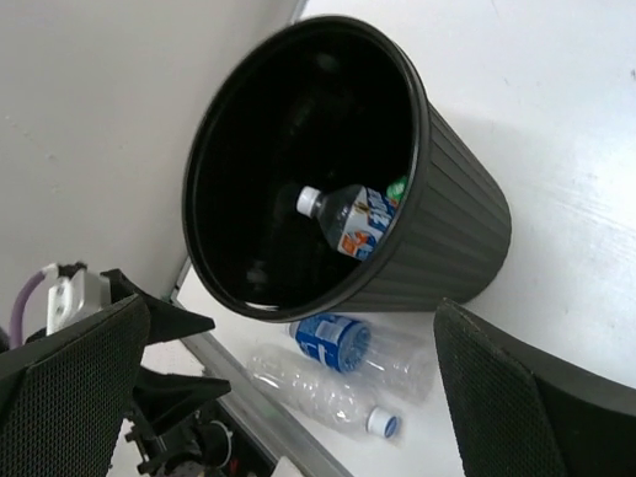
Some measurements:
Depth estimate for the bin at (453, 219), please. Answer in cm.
Around 36.7 cm.
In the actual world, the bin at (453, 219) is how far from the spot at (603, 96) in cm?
Around 25.5 cm.
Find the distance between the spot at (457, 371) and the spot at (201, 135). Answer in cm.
Around 36.9 cm.
